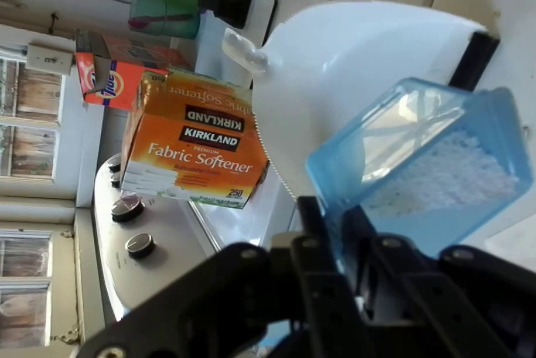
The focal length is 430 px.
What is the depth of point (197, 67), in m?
0.929
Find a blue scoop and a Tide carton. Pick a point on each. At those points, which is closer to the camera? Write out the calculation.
Blue scoop: at (434, 230), depth ≈ 16.6 cm
Tide carton: at (120, 75), depth ≈ 84.5 cm
Depths: 16.6 < 84.5
Closer: blue scoop
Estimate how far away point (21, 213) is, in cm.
131.4
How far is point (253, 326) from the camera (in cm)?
12.2
